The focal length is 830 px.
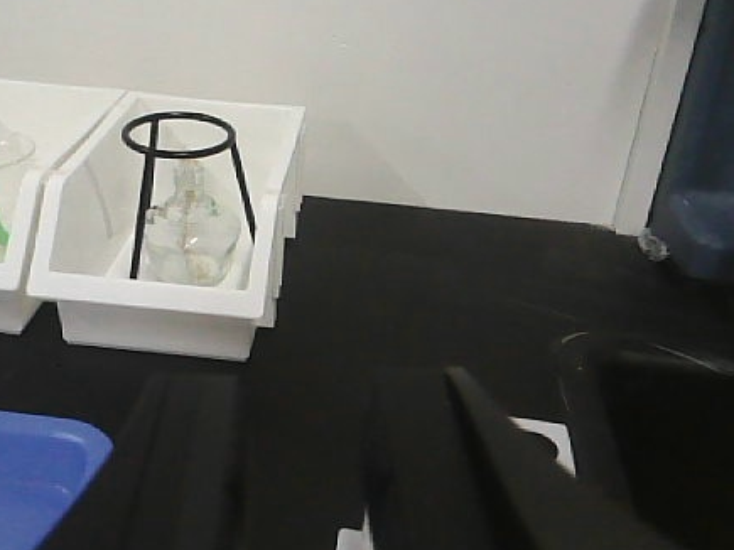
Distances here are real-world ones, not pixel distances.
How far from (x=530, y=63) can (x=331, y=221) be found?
0.224 m

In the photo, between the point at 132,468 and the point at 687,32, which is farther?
the point at 687,32

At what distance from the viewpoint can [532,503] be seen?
0.269 ft

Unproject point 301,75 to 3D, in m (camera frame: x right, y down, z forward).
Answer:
(-0.059, -0.181, 0.744)

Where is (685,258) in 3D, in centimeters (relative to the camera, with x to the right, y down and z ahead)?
(25.8, -1.4, 70.5)

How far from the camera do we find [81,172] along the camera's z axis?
57.1 cm

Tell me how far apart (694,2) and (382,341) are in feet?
1.237

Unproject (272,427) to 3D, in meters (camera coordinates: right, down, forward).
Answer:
(-0.059, 0.095, 0.524)

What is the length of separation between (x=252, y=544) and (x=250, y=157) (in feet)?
1.151

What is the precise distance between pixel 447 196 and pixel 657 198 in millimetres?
183

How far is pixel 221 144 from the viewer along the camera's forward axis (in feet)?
1.885

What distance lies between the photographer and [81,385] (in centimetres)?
53.9

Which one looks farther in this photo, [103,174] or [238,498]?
[103,174]

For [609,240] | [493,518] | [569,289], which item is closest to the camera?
[493,518]

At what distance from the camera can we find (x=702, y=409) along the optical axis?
1.928ft

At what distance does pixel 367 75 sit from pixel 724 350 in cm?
36.2

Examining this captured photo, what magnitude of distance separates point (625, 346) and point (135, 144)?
38.1 cm

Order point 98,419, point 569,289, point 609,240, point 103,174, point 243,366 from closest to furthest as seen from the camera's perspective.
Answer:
point 98,419, point 243,366, point 103,174, point 569,289, point 609,240

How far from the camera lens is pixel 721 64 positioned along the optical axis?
693 millimetres

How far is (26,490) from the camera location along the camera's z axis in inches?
17.98

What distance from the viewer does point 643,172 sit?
2.511ft

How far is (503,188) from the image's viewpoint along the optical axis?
2.598ft

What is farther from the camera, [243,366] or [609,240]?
[609,240]
